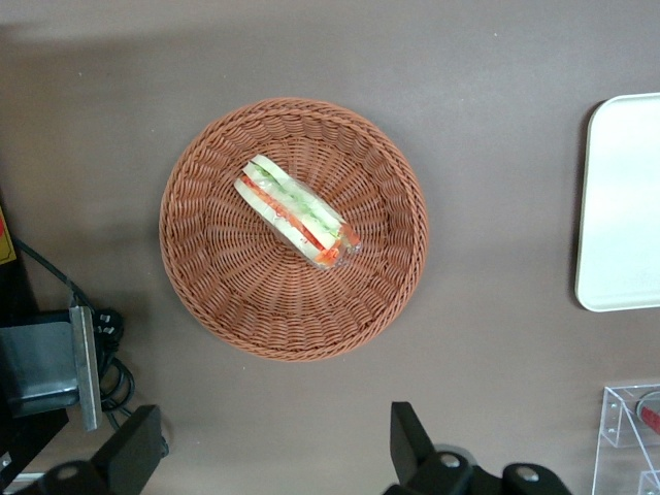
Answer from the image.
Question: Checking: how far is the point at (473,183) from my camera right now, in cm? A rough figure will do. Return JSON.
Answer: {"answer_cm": 48}

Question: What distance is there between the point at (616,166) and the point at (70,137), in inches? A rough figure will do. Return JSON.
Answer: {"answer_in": 25}

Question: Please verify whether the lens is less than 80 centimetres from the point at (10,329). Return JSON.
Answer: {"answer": true}

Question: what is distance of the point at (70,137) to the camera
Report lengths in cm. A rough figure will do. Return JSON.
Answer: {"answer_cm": 46}

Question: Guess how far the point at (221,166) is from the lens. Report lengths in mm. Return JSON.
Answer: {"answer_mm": 451}

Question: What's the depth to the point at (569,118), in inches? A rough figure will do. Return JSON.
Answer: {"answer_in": 18}

